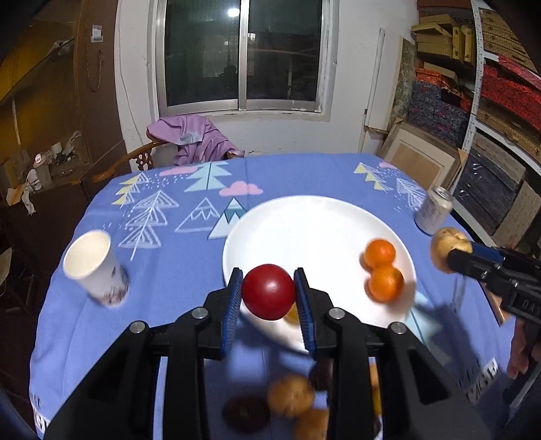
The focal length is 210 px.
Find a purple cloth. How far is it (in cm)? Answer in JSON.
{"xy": [193, 139], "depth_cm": 89.2}
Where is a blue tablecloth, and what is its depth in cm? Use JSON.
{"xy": [169, 250], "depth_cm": 28.6}
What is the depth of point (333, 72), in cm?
104.7
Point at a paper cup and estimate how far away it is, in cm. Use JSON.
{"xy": [95, 269], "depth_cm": 15.6}
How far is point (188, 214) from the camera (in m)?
0.354
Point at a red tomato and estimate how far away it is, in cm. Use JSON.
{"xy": [268, 292], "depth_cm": 10.5}
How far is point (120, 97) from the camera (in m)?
0.856
